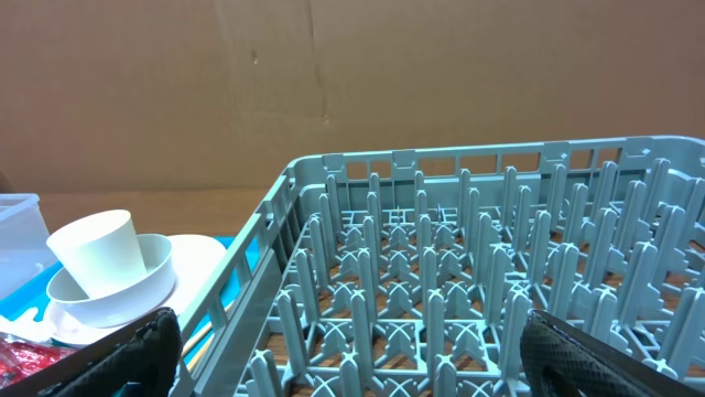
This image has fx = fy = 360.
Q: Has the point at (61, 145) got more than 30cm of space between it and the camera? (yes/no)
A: yes
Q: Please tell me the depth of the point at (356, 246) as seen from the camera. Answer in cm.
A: 43.7cm
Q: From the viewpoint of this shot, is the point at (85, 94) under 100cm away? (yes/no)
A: yes
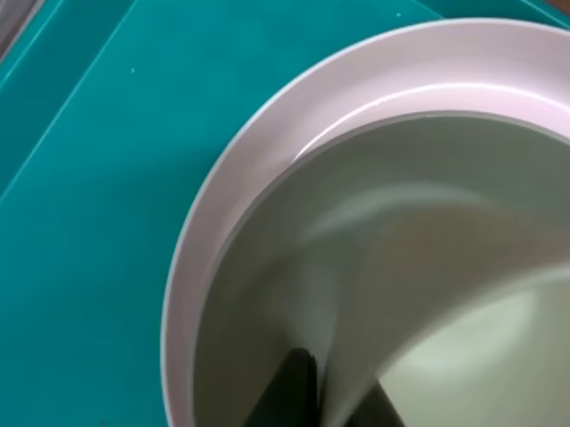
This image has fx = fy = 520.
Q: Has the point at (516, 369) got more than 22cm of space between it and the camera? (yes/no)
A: no
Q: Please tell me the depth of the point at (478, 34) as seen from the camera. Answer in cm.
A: 15.1cm
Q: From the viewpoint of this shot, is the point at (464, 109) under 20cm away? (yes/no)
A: yes
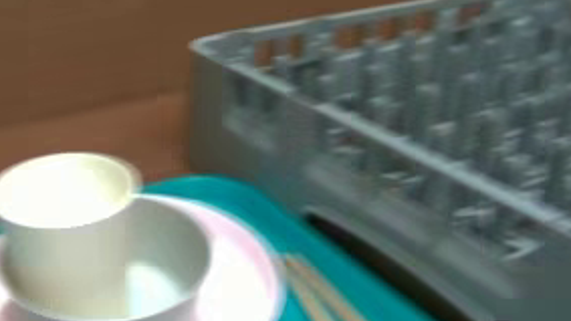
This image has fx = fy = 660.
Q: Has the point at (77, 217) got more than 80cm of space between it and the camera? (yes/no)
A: no
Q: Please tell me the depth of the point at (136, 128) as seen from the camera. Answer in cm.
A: 61.6cm
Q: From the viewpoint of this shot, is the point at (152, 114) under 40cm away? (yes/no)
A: no
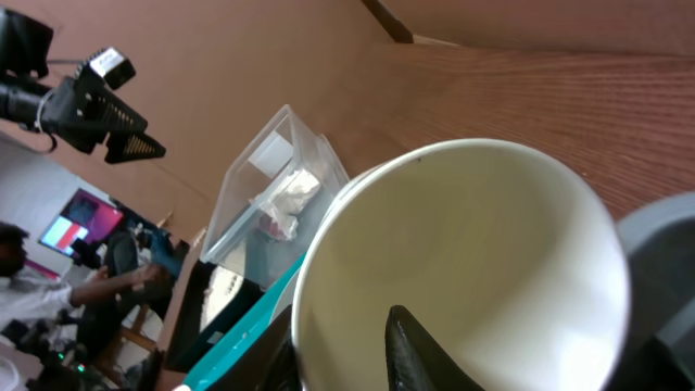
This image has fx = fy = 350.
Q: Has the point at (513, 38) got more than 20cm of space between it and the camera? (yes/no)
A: yes
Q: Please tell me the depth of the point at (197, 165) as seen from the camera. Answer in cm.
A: 97.0cm
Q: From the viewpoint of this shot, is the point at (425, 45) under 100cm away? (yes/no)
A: yes
